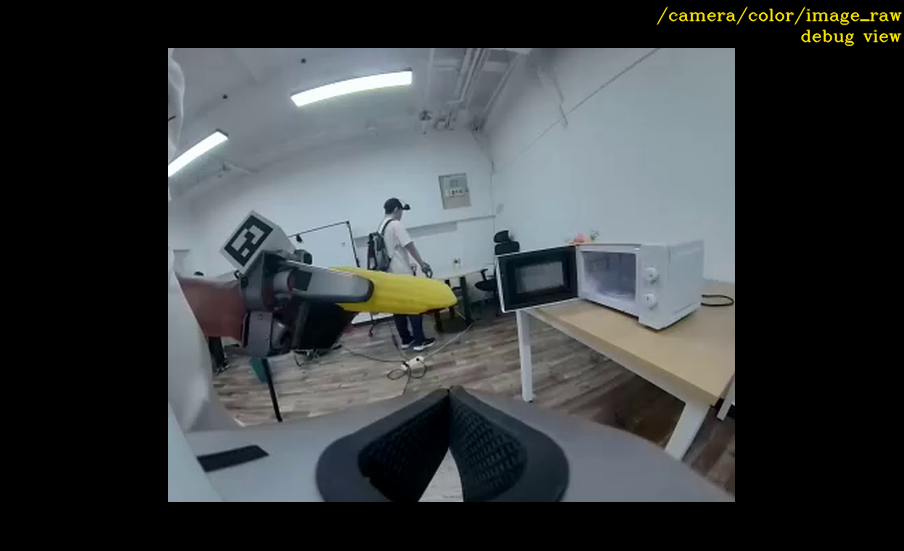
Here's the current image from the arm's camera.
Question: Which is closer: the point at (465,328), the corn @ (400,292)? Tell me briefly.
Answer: Should be the corn @ (400,292).

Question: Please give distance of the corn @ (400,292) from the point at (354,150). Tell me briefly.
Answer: Looks like 3.60 m.

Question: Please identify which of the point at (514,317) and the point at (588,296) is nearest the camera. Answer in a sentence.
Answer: The closer one is the point at (588,296).

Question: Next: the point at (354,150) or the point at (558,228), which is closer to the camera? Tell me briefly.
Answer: The point at (558,228), I think.

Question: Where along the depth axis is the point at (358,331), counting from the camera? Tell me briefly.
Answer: Maybe 2.99 m.

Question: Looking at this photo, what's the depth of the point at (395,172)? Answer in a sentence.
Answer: It's roughly 2.98 m from the lens.

